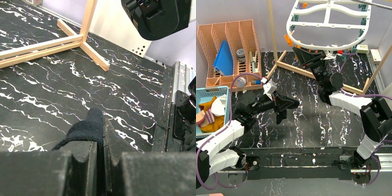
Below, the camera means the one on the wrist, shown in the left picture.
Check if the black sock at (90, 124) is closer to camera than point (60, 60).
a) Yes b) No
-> a)
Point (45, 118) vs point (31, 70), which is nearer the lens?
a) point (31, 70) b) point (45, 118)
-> b)
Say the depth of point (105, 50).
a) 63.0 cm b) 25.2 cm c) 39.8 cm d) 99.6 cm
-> a)
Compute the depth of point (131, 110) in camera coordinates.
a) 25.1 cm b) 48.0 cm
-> b)
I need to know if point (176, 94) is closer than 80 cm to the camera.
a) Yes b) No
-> a)
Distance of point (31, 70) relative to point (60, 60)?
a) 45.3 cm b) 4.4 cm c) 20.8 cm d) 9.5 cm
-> d)
